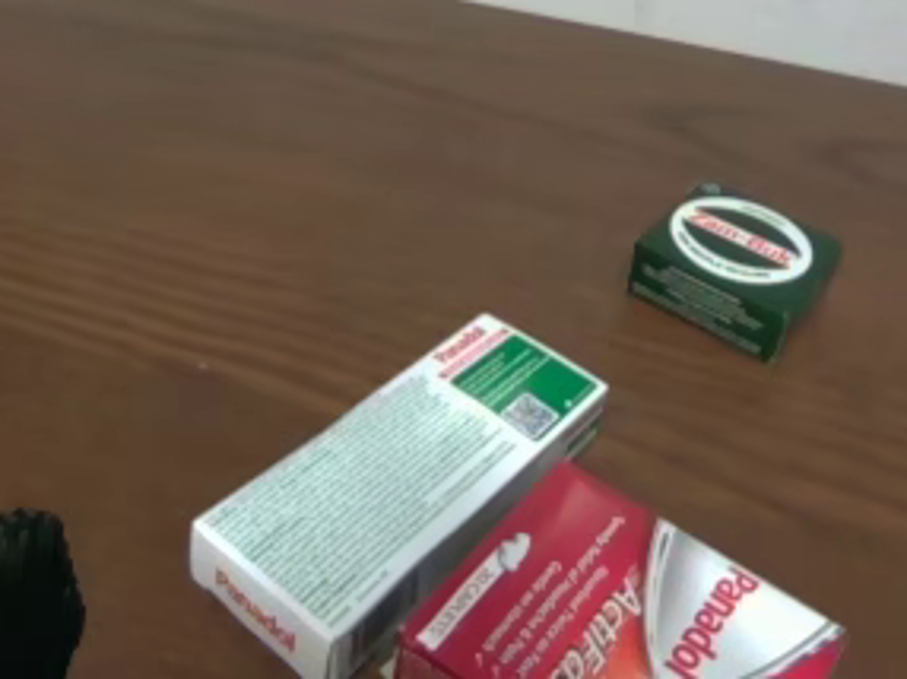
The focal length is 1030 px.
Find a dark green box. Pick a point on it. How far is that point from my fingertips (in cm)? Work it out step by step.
Where the fingertips would meet: at (530, 558), depth ~ 9.5 cm
Dark green box: at (734, 268), depth ~ 38.3 cm
Ahead = object depth - fingertip depth = 38.3 - 9.5 = 28.8 cm
Right of the fingertips ~ 7.3 cm
Down from the fingertips ~ -0.6 cm
Straight-line distance = sqrt(ahead**2 + right**2 + down**2) = sqrt(28.8**2 + 7.3**2 + (-0.6)**2) = 29.7 cm
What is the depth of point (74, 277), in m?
0.376
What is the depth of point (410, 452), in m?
0.288
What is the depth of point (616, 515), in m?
0.275
